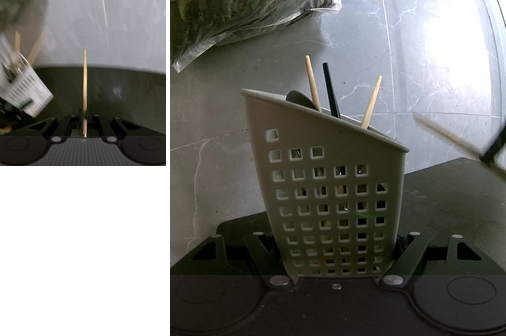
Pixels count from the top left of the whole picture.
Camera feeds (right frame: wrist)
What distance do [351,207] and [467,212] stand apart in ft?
0.882

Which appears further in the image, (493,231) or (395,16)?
(395,16)

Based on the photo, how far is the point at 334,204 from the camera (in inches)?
3.45

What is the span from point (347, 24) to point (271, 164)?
339mm

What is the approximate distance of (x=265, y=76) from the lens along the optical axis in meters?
0.260

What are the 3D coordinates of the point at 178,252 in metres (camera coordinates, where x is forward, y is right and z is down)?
(0.251, -0.311, 0.160)

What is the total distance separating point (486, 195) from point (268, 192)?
15.45 inches

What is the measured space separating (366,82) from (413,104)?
133 millimetres

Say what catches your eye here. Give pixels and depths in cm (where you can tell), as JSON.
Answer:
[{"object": "rounded black spoon bowl", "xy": [299, 99]}, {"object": "pale grey plastic utensil caddy", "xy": [326, 186], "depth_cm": 8.5}, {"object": "thin black stick", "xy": [331, 90]}, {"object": "dark matte tabletop", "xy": [450, 206], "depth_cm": 27.7}]

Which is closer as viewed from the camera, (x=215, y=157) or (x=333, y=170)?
(x=333, y=170)

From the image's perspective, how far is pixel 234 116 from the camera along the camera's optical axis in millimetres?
256

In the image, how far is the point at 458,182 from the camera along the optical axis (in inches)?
14.25

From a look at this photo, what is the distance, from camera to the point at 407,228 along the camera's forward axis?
240 millimetres

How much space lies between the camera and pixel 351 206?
8.8 centimetres

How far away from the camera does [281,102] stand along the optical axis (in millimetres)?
72

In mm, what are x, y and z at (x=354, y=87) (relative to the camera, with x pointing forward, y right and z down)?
(328, 31, -146)

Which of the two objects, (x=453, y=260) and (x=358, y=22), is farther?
(x=358, y=22)

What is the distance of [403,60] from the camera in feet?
1.169
